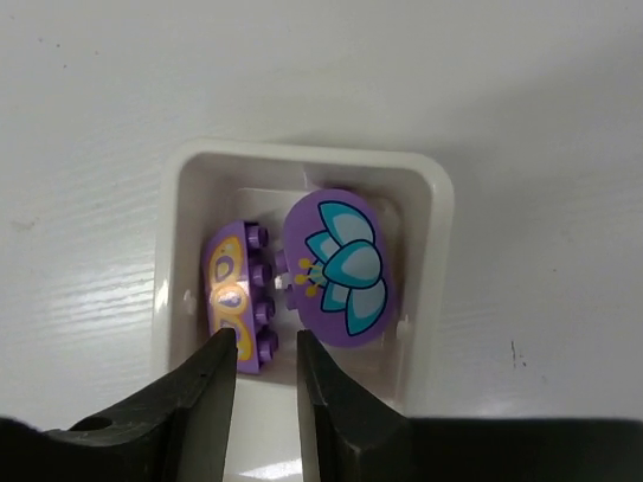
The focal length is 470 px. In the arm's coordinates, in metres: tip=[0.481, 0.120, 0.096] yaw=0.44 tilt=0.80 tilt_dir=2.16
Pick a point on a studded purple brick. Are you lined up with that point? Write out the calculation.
Studded purple brick: pixel (237, 296)
Where the gripper would land if lowered straight down: (291, 312)
Gap right in the image ≈ -0.017 m
Gap up in the image ≈ 0.010 m
Image right, in the arm's axes = (cos(yaw), sin(yaw)) = (cos(0.44), sin(0.44)) = (0.905, 0.426)
Image up, in the arm's axes = (-sin(yaw), cos(yaw)) = (-0.426, 0.905)
Move = gap right × image right + gap up × image up = -0.017 × (0.905, 0.426) + 0.010 × (-0.426, 0.905) = (-0.020, 0.002) m
Goal = tip + move = (0.481, 0.120) + (-0.020, 0.002) = (0.461, 0.122) m
Distance to move = √((-0.020)² + 0.002²) = 0.02010 m
Lined up (within 0.02 m)? 0.02010 ≥ 0.02, so no
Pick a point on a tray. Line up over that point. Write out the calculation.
Tray: pixel (301, 154)
Where the gripper would land if lowered straight down: (291, 312)
Gap right in the image ≈ 0.011 m
Gap up in the image ≈ 0.060 m
Image right, in the arm's axes = (cos(yaw), sin(yaw)) = (cos(0.44), sin(0.44)) = (0.905, 0.426)
Image up, in the arm's axes = (-sin(yaw), cos(yaw)) = (-0.426, 0.905)
Move = gap right × image right + gap up × image up = 0.011 × (0.905, 0.426) + 0.060 × (-0.426, 0.905) = (-0.016, 0.059) m
Goal = tip + move = (0.481, 0.120) + (-0.016, 0.059) = (0.465, 0.179) m
Distance to move = √((-0.016)² + 0.059²) = 0.061 m
Lined up to begin with (within 0.02 m)? 0.061 ≥ 0.02, so no
